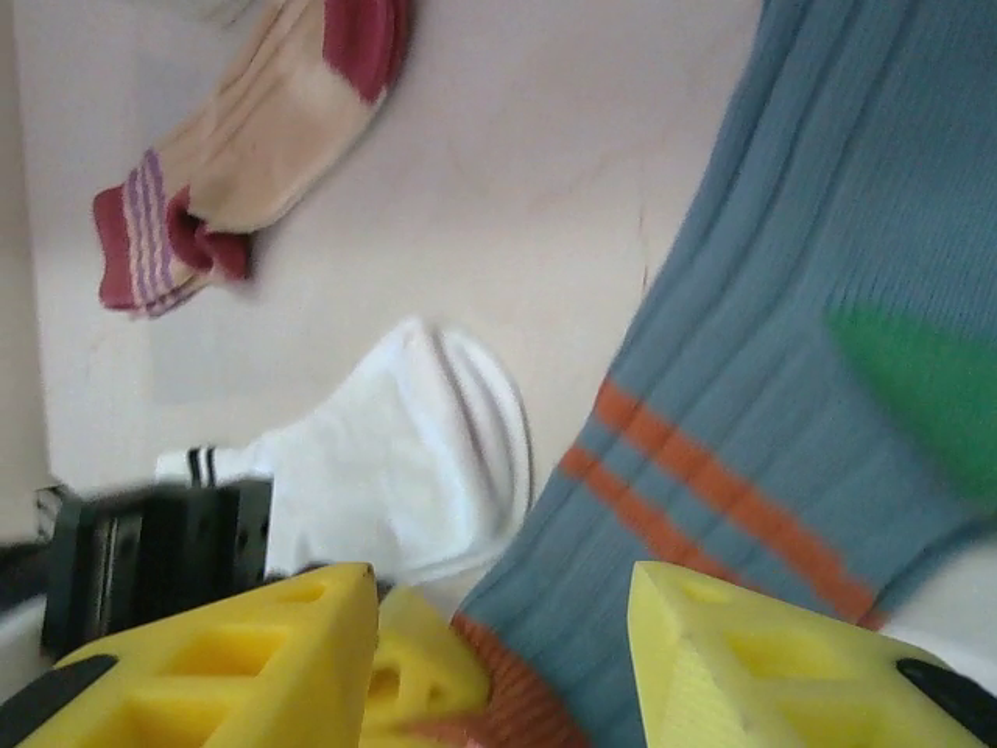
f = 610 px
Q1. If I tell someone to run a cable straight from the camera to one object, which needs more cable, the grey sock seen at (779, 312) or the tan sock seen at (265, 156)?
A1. the tan sock

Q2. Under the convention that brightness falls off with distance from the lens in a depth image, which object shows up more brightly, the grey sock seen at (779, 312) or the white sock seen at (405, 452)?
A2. the grey sock

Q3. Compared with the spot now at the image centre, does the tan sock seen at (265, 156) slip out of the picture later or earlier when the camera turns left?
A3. later

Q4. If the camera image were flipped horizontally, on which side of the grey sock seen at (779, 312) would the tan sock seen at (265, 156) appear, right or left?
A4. right

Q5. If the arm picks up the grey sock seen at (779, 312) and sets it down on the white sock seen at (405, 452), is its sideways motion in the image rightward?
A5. no

